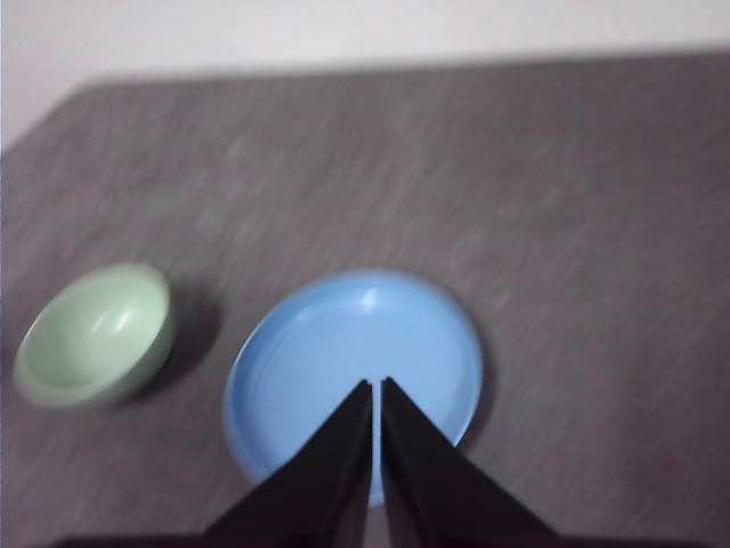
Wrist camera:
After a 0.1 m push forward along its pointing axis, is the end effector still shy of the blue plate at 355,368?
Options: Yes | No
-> Yes
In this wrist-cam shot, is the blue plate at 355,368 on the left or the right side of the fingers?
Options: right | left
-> left
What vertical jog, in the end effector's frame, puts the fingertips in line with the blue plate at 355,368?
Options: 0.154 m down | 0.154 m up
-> 0.154 m down
